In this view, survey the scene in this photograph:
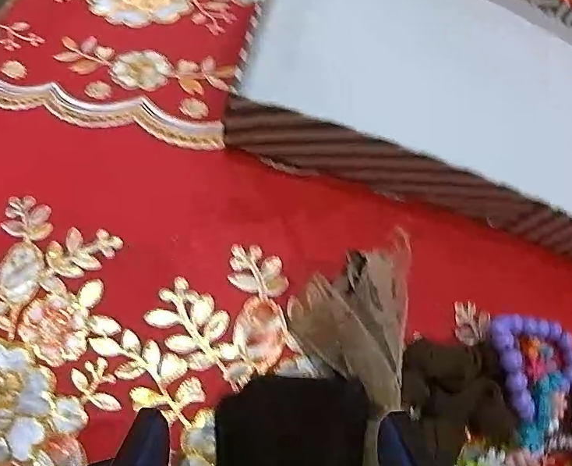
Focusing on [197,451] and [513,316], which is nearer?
[197,451]

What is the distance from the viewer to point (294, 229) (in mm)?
212

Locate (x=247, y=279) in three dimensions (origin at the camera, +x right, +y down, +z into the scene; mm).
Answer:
(-16, 19, 198)

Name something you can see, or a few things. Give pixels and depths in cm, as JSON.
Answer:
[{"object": "tan ribbon", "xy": [356, 321], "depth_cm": 16.3}]

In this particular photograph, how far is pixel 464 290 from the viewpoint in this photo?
0.714 feet

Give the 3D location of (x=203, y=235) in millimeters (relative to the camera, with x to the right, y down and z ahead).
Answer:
(-35, 1, 202)

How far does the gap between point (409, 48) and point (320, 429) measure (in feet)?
0.777

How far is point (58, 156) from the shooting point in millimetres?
204

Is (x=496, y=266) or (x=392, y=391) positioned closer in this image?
(x=392, y=391)

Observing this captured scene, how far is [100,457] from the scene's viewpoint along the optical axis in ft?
0.510

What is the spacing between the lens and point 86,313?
7.01 inches

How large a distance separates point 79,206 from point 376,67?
0.585 ft

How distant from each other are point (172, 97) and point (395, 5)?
0.173 m

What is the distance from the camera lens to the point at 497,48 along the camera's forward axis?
30.9cm

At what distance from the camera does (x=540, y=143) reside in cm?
27.5

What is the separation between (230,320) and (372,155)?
0.092 meters

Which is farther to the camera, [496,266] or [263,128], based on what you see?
[496,266]

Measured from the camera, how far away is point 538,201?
20.3 centimetres
